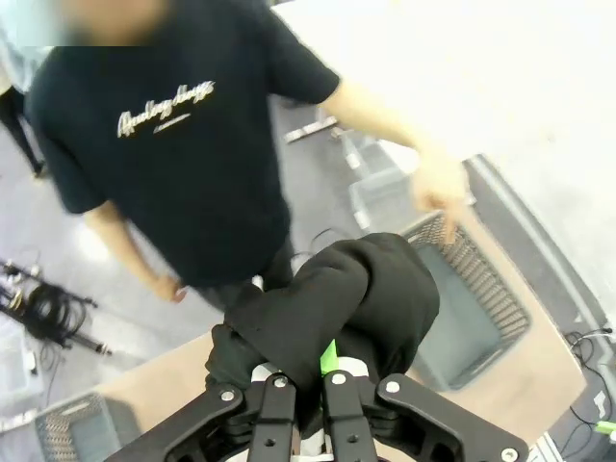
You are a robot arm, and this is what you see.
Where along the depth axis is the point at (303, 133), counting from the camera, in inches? The camera is 83.5 in from the point at (303, 133).
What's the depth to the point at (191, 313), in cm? About 163.6 cm from the camera.
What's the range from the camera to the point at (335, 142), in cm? Somewhere near 210.5 cm.
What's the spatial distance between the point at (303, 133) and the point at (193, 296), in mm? About 1181 mm apart.
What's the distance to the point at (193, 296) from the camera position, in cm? Maybe 167.8 cm.
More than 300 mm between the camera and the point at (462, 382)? Yep.
